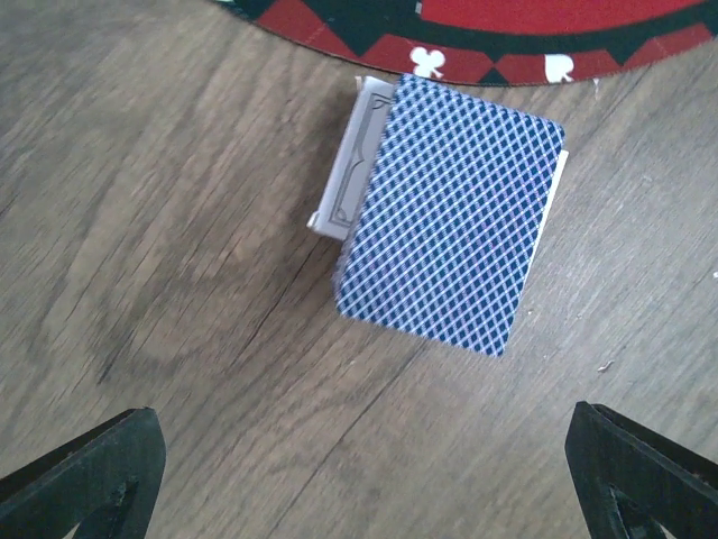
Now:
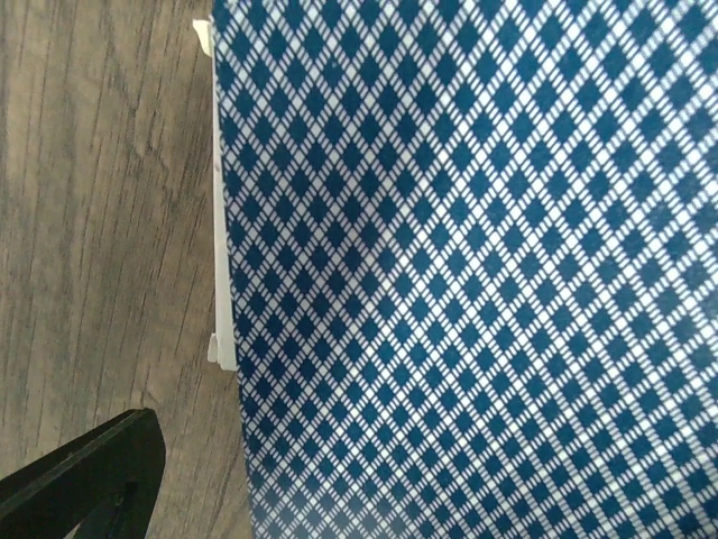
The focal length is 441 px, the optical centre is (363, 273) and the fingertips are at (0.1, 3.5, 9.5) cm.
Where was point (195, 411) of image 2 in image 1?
[261, 270]
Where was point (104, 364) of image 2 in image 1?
[210, 230]
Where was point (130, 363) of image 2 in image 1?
[228, 233]
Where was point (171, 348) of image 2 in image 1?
[260, 229]
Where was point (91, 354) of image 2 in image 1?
[203, 222]
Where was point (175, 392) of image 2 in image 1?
[252, 256]
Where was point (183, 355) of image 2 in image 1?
[266, 234]
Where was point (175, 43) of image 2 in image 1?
[323, 79]
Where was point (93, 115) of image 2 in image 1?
[264, 95]
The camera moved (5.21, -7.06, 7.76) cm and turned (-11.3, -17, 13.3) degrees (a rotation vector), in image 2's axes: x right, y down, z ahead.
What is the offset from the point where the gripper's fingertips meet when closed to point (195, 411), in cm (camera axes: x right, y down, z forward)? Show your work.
Same point in image 1: (261, 270)
Lens distortion: small
Without the rotation = (261, 270) rotated by (11.3, 17, -13.3) degrees = (384, 191)
Shift in y = 191 − 411 = -220 px
Pixels from centre = 191 − 273 = -82 px
Depth = (focal length × move down − pixels from centre × move ahead) / shift = (441 × (-7.06) − (-82) × 7.76) / (-220) = (-3113.46 − (-636.32)) / (-220) = -2477.14 / (-220) = 11.3 cm
Right of the camera = (x − centre x) × depth / focal length = (195 − 363) × 11.3 / 441 = -4.3 cm
Down from the camera = (y − centre y) × depth / focal length = (411 − 273) × 11.3 / 441 = 3.5 cm
Offset = (right, down, depth) − fingertips = (-4.3, 3.5, 11.3) − (0.1, 3.5, 9.5) = (-4.4, 0.0, 1.8) cm
Between the fingers? no
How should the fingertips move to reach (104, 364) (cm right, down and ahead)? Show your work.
Same point in image 1: (210, 230)
Lens distortion: small
Without the rotation = (210, 230) rotated by (11.3, 17, -13.3) degrees = (328, 166)
Shift in x = 328 − 104 = 224 px
Pixels from centre = 328 − 363 = -35 px
Depth = (focal length × move right − pixels from centre × move ahead) / shift = (441 × 5.21 − (-35) × 7.76) / 224 = (2297.61 − (-271.6)) / 224 = 2569.21 / 224 = 11.5 cm
Right of the camera = (x − centre x) × depth / focal length = (104 − 363) × 11.5 / 441 = -6.8 cm
Down from the camera = (y − centre y) × depth / focal length = (364 − 273) × 11.5 / 441 = 2.4 cm
Offset = (right, down, depth) − fingertips = (-6.8, 2.4, 11.5) − (0.1, 3.5, 9.5) = (-6.9, -1.1, 2.0) cm
Between the fingers? no
